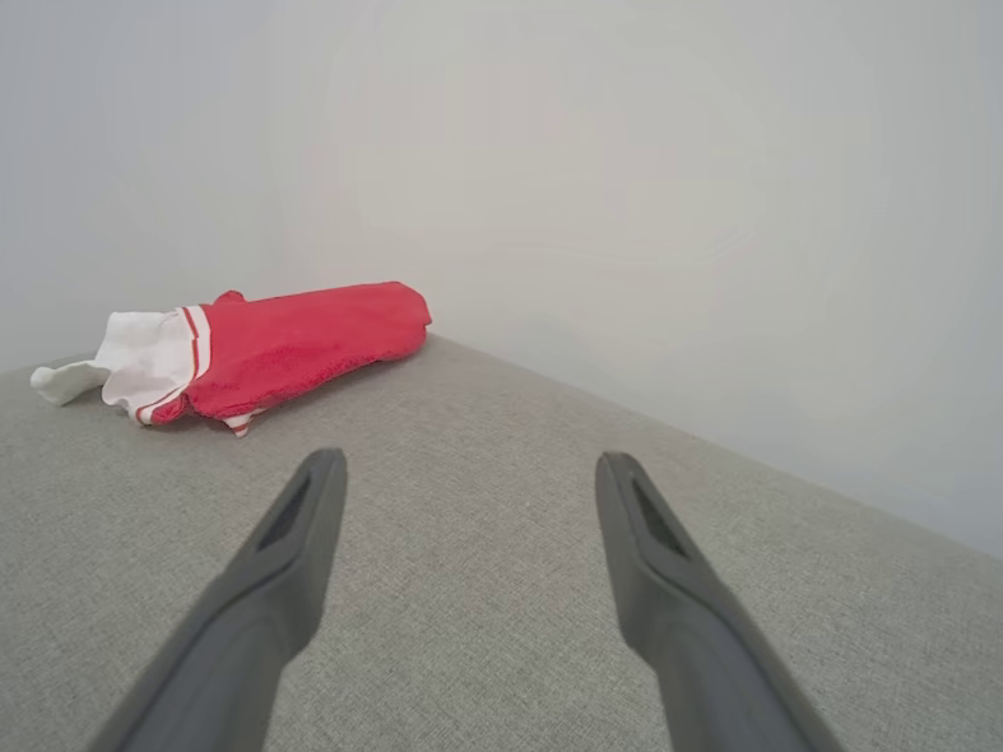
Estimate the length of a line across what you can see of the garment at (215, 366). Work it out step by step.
Physical size: about 27.3 cm
Endpoints: (49, 398), (425, 327)
Apparent size = sqrt((425 - 49)^2 + (398 - 327)^2) = 383 px
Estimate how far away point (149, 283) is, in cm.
103.3
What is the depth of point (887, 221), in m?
0.471
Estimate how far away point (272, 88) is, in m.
0.897
